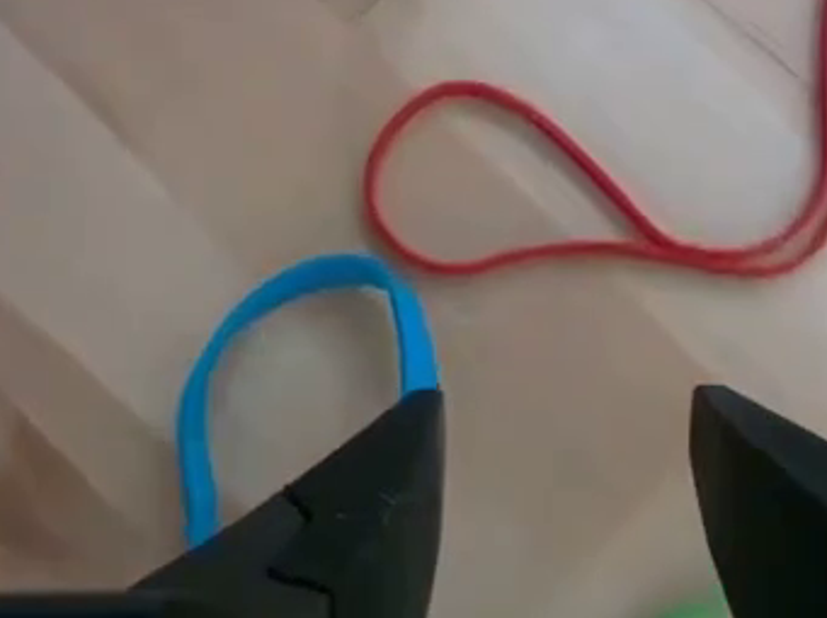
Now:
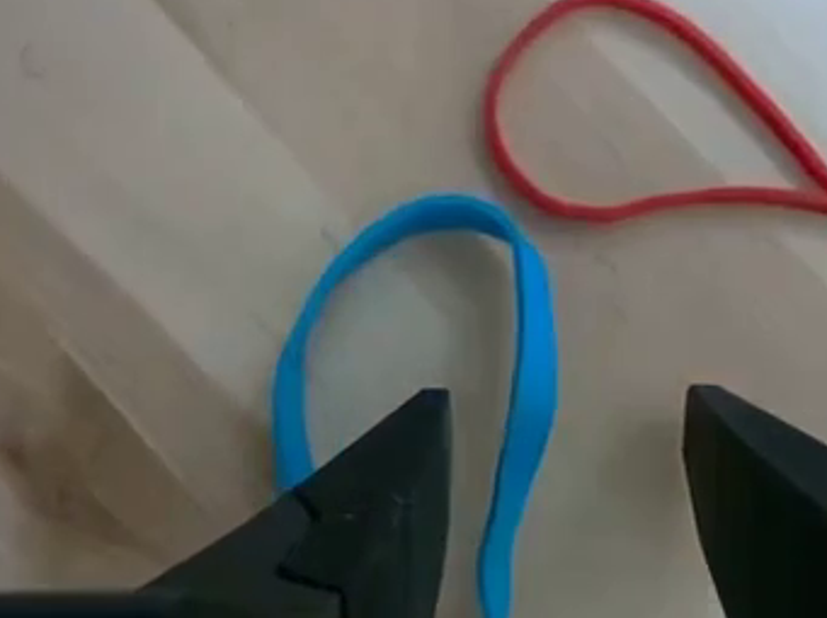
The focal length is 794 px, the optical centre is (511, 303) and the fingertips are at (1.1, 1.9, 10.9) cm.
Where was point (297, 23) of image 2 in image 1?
[204, 116]
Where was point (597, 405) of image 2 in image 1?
[475, 432]
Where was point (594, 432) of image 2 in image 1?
[476, 457]
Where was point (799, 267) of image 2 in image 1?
[632, 307]
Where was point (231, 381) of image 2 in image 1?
[153, 418]
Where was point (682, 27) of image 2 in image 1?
[527, 111]
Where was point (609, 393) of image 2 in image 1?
[483, 420]
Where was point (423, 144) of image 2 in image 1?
[311, 215]
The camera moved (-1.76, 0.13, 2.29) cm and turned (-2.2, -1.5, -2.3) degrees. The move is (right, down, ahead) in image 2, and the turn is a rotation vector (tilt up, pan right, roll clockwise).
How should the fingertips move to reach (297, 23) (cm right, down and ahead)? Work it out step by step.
In image 1: (204, 116)
Lens distortion: small
Corrected for the turn = (204, 116) rotated by (2.2, 1.5, 2.3) degrees = (233, 74)
Shift in x = 233 - 297 = -64 px
Pixels from centre = 233 - 511 = -278 px
Depth = (focal length × move right - pixels from centre × move ahead) / shift = (794 × (-1.76) - (-278) × 2.29) / (-64) = (-1397.44 - (-636.62)) / (-64) = -760.82 / (-64) = 11.9 cm
Right of the camera = (x - centre x) × depth / focal length = (297 - 511) × 11.9 / 794 = -3.2 cm
Down from the camera = (y - centre y) × depth / focal length = (23 - 303) × 11.9 / 794 = -4.2 cm
From the fingertips = (right, down, depth) - fingertips = (-3.2, -4.2, 11.9) - (1.1, 1.9, 10.9) = (-4.3, -6.1, 1.0) cm
Would closing now pinch that exact spot? no
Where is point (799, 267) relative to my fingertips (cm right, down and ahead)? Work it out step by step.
In image 1: (632, 307)
Lens distortion: small
Corrected for the turn = (632, 307) rotated by (2.2, 1.5, 2.3) degrees = (654, 282)
Shift in x = 654 - 799 = -145 px
Pixels from centre = 654 - 511 = 143 px
Depth = (focal length × move right - pixels from centre × move ahead) / shift = (794 × (-1.76) - 143 × 2.29) / (-145) = (-1397.44 - 327.47) / (-145) = -1724.91 / (-145) = 11.9 cm
Right of the camera = (x - centre x) × depth / focal length = (799 - 511) × 11.9 / 794 = 4.3 cm
Down from the camera = (y - centre y) × depth / focal length = (267 - 303) × 11.9 / 794 = -0.5 cm
From the fingertips = (right, down, depth) - fingertips = (4.3, -0.5, 11.9) - (1.1, 1.9, 10.9) = (3.2, -2.4, 1.0) cm
Would closing now pinch that exact spot? no
